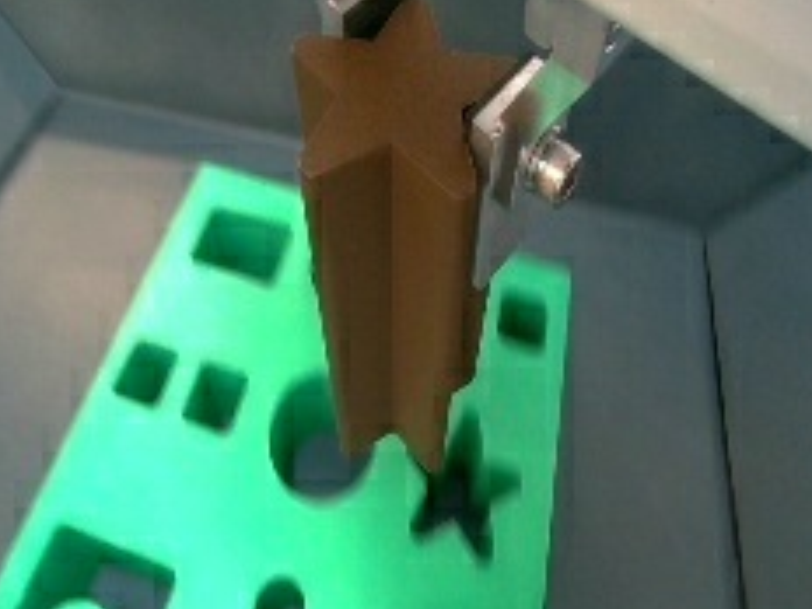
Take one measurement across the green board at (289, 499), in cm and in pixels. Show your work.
Real size ≈ 23.4 cm
Endpoints: (66, 434), (543, 574)
Size in pixels = √((543 − 66)² + (574 − 434)²) = 497 px
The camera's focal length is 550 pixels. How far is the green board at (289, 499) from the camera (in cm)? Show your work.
Depth = focal length × real size ÷ size in pixels = 550 × 23.4 ÷ 497 = 25.9 cm
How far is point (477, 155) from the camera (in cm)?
11.5
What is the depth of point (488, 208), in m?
0.119
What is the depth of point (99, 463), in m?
0.262
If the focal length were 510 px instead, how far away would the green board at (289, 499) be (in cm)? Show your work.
Depth = focal length × real size ÷ size in pixels = 510 × 23.4 ÷ 497 = 24.0 cm
